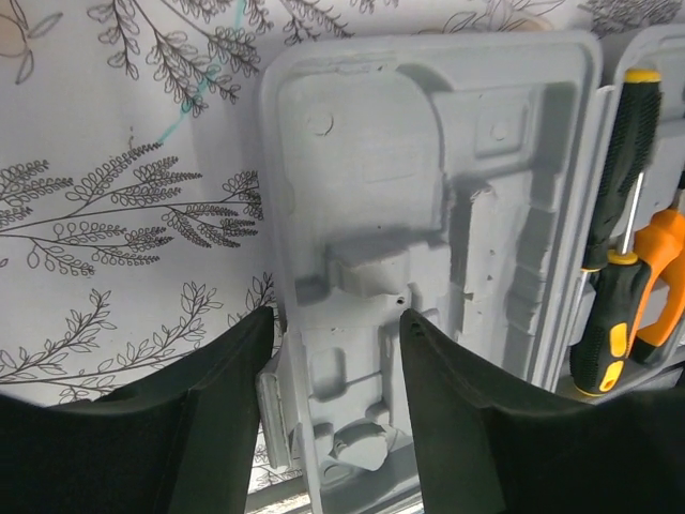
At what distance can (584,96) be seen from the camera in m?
0.146

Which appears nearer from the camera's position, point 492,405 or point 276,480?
point 492,405

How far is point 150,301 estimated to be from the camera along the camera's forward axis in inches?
5.26

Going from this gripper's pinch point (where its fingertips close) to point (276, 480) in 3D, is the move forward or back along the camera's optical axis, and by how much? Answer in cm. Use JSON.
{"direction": "forward", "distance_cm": 4.4}

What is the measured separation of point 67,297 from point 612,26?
22.2 cm

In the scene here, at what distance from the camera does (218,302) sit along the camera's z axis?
144mm

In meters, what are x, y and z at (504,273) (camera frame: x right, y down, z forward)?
(0.072, 0.005, 0.187)

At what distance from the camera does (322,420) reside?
0.550 feet

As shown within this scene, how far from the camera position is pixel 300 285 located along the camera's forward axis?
0.467ft

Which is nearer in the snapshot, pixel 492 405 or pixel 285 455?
pixel 492 405

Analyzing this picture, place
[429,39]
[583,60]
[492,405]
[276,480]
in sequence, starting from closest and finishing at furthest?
[492,405] < [429,39] < [583,60] < [276,480]

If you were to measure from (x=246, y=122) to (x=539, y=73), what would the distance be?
0.099m

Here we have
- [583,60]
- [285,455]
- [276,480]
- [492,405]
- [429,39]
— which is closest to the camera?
[492,405]

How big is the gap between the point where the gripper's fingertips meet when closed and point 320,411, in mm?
44

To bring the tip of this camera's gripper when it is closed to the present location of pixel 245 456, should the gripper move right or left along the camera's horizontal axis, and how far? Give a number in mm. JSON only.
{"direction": "left", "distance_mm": 22}

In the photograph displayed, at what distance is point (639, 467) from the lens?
35 mm

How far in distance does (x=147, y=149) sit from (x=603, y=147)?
0.531ft

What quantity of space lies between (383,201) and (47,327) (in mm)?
112

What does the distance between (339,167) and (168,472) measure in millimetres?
96

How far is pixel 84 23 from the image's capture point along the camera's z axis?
99 millimetres

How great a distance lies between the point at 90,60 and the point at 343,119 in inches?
2.64

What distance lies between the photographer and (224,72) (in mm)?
116

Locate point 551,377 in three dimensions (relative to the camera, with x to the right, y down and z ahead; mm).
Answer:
(107, 60, 214)

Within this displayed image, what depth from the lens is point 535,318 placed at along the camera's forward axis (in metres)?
0.195

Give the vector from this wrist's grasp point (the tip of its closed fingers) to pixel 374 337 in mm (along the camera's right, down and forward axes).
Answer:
(15, 10, 11)

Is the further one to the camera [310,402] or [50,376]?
[310,402]

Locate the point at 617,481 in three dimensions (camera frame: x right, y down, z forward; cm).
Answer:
(2.5, 2.0, 3.8)
